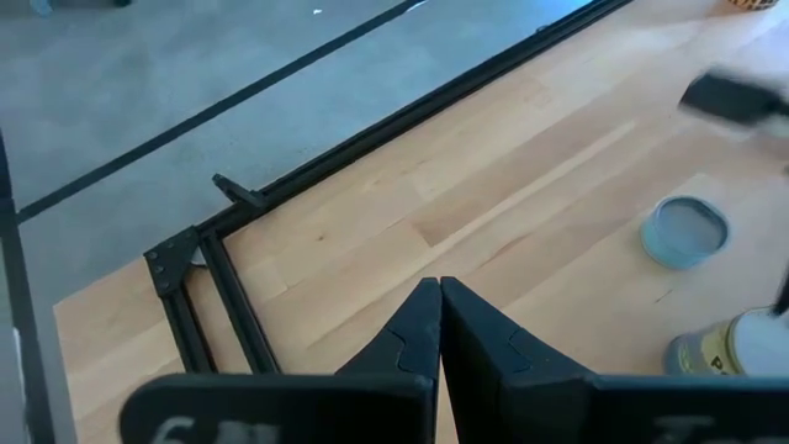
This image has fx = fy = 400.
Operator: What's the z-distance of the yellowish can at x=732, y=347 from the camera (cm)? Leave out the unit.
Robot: 26.6
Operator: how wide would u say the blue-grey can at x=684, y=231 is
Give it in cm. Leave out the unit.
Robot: 7.4
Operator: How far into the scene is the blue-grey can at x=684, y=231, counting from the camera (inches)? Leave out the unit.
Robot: 14.9
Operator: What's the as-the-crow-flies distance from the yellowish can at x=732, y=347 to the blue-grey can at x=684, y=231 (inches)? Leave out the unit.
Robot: 5.7
